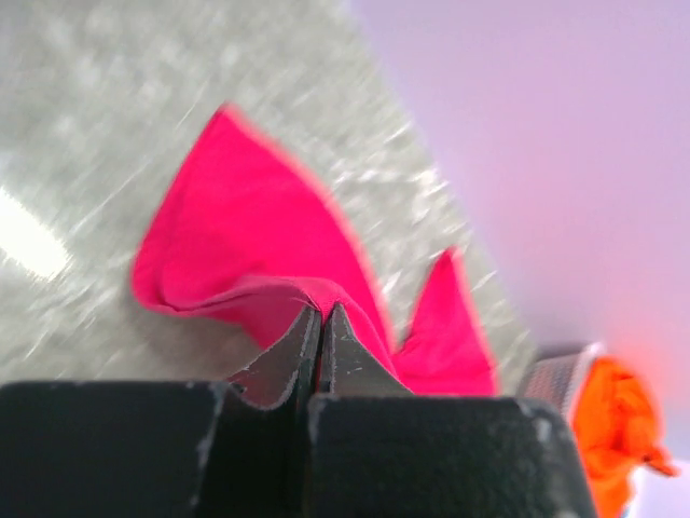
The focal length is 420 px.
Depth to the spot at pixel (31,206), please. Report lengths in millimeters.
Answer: 292
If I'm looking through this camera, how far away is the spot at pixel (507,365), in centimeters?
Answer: 70.4
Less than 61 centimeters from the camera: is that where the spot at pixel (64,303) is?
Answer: yes
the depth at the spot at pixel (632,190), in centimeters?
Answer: 47.6
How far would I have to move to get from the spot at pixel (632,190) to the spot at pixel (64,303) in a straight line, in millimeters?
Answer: 570
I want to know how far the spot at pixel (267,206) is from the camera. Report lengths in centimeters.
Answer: 40.6
